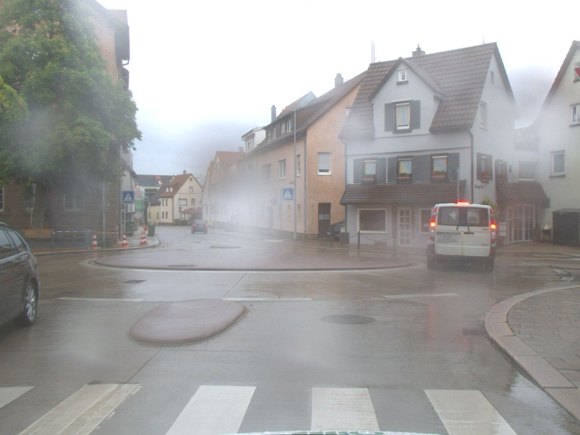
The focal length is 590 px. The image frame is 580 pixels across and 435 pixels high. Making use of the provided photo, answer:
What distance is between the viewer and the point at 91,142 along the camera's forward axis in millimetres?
27445

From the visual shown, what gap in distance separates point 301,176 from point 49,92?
17.4 meters

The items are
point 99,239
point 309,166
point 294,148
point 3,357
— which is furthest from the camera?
point 294,148

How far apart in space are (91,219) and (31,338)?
92.1 feet

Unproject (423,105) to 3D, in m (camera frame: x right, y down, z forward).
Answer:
(6.59, -5.28, 28.75)

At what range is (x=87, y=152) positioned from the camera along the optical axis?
90.0ft

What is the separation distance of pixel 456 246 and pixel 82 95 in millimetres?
19668

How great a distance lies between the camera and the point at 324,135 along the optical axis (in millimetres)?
38536

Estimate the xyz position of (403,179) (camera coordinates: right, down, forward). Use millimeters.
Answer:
(5736, -1852, 29457)

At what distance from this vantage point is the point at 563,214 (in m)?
30.4

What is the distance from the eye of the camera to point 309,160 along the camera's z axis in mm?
38336

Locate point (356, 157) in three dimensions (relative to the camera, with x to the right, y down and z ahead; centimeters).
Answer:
(359, -305, 3138)

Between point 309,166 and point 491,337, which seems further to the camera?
point 309,166

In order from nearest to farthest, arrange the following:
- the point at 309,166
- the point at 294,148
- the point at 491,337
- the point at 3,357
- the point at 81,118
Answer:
the point at 3,357, the point at 491,337, the point at 81,118, the point at 309,166, the point at 294,148

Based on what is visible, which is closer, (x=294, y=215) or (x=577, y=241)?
(x=577, y=241)

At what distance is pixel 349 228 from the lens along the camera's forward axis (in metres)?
31.6

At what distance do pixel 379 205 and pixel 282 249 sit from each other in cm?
1001

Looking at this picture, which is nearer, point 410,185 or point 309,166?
point 410,185

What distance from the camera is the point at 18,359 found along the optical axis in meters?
6.43

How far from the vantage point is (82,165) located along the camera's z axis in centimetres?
2862

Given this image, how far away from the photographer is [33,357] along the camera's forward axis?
6.42m

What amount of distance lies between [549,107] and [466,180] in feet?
60.9

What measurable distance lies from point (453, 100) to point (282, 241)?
1484cm
